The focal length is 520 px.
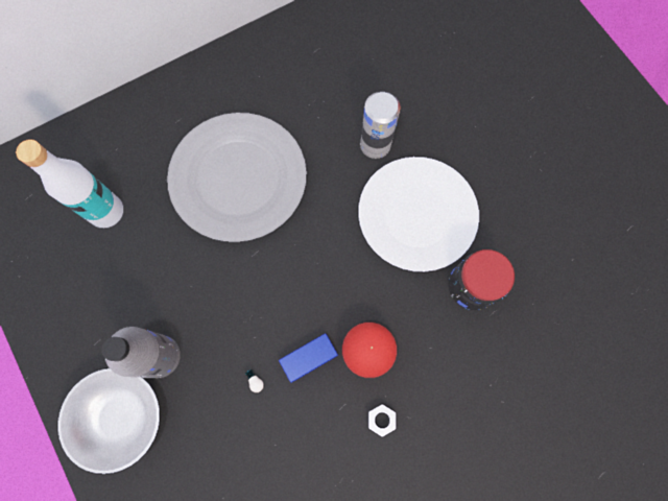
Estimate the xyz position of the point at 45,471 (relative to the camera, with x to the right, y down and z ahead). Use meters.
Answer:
(-0.771, 0.590, 1.387)

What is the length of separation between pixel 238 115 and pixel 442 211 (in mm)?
389

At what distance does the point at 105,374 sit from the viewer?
777 mm

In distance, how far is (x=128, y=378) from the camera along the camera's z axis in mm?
784

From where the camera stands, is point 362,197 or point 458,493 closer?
point 458,493

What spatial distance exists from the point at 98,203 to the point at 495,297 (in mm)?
609

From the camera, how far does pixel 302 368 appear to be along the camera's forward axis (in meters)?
0.79

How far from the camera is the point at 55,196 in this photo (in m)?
0.73

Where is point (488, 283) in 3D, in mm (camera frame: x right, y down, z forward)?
(225, 48, 753)

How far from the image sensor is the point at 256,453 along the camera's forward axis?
0.78 meters

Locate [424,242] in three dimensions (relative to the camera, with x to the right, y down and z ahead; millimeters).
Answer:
(150, -13, 861)

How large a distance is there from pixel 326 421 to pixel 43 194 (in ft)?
1.98

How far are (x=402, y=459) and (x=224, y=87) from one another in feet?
2.28

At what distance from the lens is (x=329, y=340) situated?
2.635ft

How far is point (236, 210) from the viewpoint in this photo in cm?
87.3

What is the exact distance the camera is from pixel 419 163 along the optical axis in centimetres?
88.5

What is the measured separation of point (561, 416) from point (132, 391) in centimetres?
65.9

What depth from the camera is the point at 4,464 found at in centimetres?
139.0

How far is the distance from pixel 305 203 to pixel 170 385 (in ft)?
1.19

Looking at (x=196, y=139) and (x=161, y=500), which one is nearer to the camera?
(x=161, y=500)
